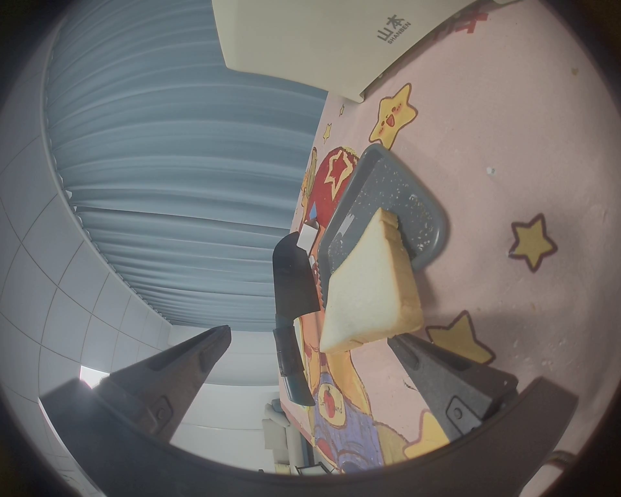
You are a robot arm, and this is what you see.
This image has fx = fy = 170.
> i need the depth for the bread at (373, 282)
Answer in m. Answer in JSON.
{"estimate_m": 0.086}
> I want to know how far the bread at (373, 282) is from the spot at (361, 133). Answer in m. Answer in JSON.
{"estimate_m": 0.169}
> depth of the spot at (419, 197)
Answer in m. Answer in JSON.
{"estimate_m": 0.085}
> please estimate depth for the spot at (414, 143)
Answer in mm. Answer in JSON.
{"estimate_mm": 94}
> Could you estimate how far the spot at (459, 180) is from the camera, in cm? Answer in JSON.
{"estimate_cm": 6.5}
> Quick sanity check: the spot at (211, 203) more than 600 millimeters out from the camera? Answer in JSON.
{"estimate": true}
